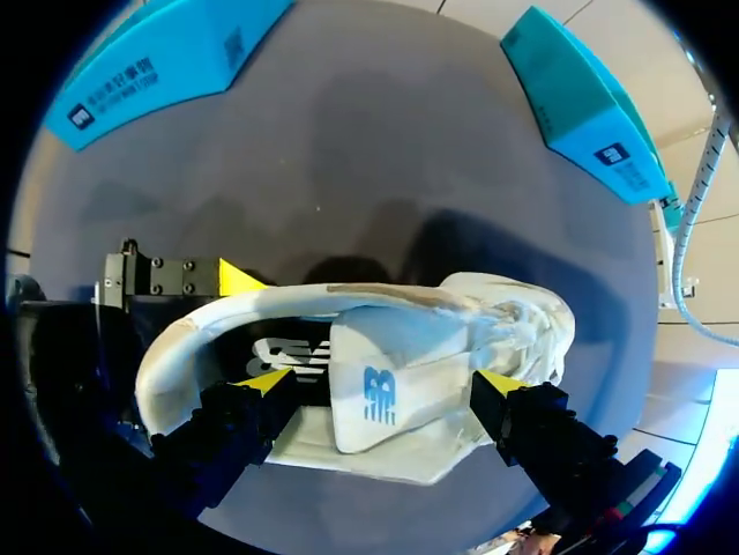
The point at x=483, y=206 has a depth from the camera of 0.21 m.
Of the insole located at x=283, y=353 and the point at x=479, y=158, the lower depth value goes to the insole located at x=283, y=353.
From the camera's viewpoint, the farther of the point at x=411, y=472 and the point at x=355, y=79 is the point at x=355, y=79.
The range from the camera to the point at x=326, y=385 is 0.13 m.
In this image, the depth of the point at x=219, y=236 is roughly 0.16 m.
